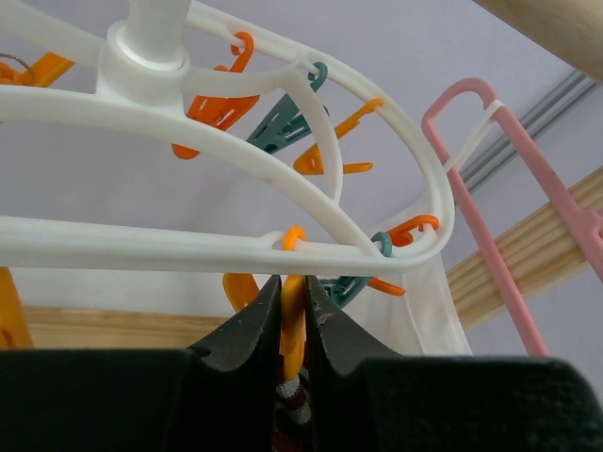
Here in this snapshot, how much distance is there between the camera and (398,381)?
1.31 inches

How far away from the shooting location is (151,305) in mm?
568

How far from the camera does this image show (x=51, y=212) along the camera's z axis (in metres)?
0.553

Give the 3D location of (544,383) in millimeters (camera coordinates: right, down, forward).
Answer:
(22, 14, 33)

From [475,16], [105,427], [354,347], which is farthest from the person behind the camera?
[475,16]

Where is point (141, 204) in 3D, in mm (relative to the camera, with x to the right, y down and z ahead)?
(-253, -39, 583)

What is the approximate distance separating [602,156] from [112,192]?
711 mm

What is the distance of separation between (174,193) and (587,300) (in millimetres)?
625

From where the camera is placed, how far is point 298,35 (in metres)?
0.423

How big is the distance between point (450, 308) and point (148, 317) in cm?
39.6

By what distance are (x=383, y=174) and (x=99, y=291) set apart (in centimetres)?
49.9

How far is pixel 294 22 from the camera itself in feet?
1.348

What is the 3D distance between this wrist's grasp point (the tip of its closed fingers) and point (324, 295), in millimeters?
34

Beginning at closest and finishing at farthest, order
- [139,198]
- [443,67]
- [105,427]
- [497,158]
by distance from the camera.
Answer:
[105,427], [443,67], [139,198], [497,158]

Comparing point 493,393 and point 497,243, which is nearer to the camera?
point 493,393

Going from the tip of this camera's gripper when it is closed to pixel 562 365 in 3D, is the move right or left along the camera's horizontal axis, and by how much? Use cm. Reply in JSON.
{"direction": "right", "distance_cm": 2.8}

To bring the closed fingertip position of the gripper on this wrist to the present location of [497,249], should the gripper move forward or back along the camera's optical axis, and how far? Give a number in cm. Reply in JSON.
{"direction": "forward", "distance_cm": 12.4}

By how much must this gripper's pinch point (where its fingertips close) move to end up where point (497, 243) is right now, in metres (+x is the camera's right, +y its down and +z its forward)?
(0.152, -0.009, 0.128)

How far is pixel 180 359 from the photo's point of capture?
0.034m

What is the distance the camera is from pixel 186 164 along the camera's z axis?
1.772 feet

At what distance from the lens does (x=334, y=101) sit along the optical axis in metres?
0.523

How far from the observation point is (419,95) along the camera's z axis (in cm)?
53.4

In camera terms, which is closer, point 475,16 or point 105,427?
point 105,427

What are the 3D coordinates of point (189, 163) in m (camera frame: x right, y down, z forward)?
(-0.164, -0.097, 0.541)

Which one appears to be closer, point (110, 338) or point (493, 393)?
point (493, 393)

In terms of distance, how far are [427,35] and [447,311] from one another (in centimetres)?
35.6

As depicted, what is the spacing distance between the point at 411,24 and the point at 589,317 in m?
0.464
